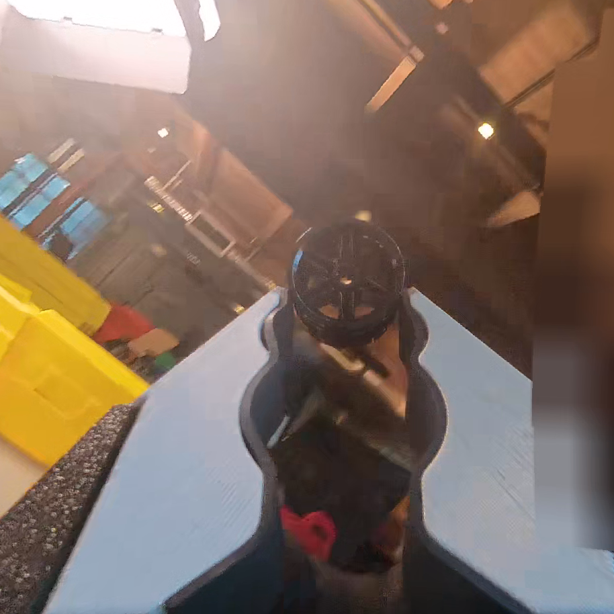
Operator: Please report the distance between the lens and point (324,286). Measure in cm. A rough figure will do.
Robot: About 14 centimeters
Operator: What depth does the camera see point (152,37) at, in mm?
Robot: About 693 millimeters
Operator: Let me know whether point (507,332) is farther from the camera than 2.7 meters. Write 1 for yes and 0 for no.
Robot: 1
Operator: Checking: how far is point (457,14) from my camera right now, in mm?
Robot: About 3195 millimeters
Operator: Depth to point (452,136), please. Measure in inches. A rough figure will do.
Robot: About 149 inches
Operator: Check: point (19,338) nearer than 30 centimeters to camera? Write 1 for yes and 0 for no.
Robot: 0
